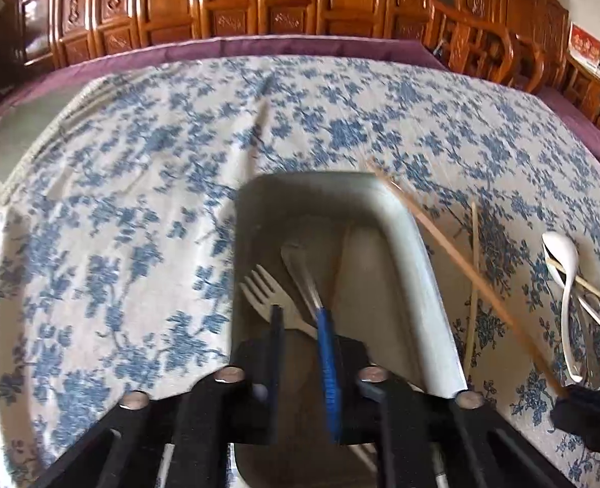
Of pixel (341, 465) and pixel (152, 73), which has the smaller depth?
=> Pixel (341, 465).
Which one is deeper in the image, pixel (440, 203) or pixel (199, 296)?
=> Pixel (440, 203).
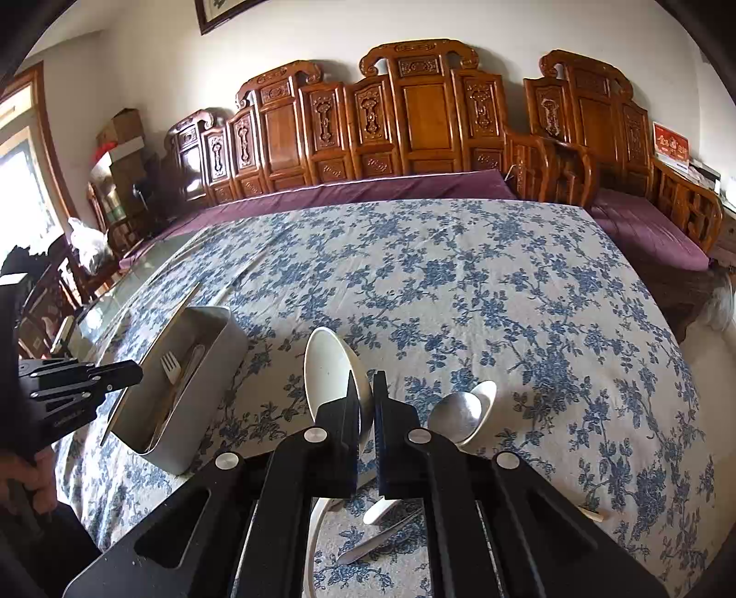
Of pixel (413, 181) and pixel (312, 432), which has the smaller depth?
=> Pixel (312, 432).
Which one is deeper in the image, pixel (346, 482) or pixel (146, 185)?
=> Pixel (146, 185).
